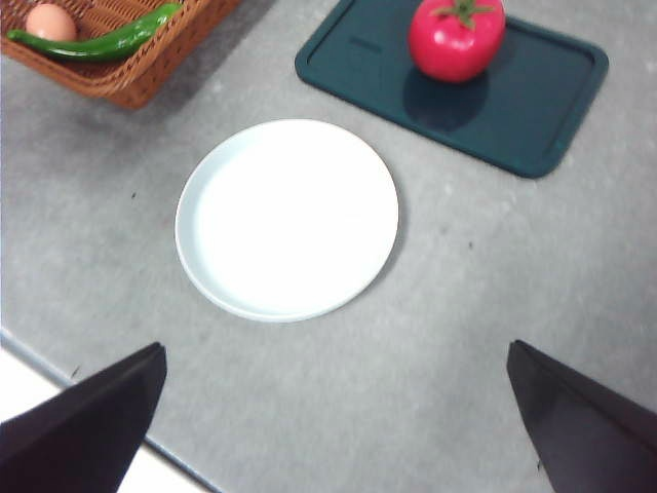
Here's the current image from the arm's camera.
Measured from the camera, the closer of point [198, 50] and point [305, 337] is point [305, 337].
The image puts the egg at [50, 21] at a depth of 17.8 inches.
From the lens, point [329, 31] is about 18.8 inches away.
The depth of point [257, 21] is 19.6 inches.
